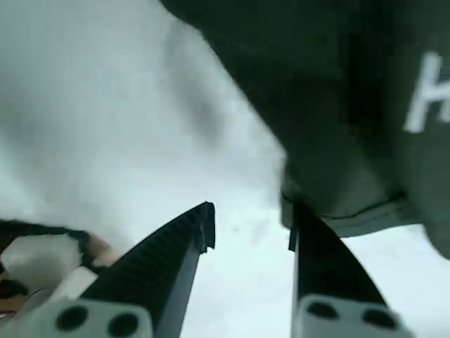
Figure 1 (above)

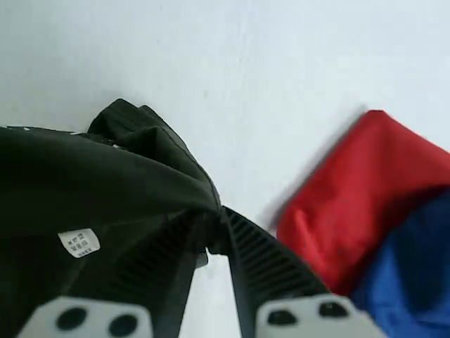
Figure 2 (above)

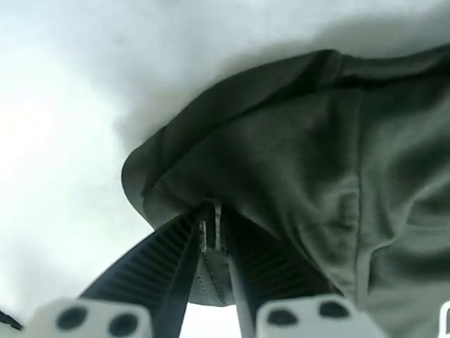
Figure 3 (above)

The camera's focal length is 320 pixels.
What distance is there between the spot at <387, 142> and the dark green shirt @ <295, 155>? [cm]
3.4 centimetres
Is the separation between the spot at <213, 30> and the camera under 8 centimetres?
No
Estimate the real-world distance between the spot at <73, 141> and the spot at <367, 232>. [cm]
13.9 centimetres
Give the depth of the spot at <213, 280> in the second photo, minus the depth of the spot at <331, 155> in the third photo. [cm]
14.4 centimetres
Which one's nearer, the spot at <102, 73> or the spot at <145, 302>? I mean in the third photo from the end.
The spot at <145, 302>
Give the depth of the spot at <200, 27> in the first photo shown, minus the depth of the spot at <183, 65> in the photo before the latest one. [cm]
-14.7 centimetres
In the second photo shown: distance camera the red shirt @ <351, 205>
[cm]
24.5 centimetres
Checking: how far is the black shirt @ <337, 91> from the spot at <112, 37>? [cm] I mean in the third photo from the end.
8.4 centimetres
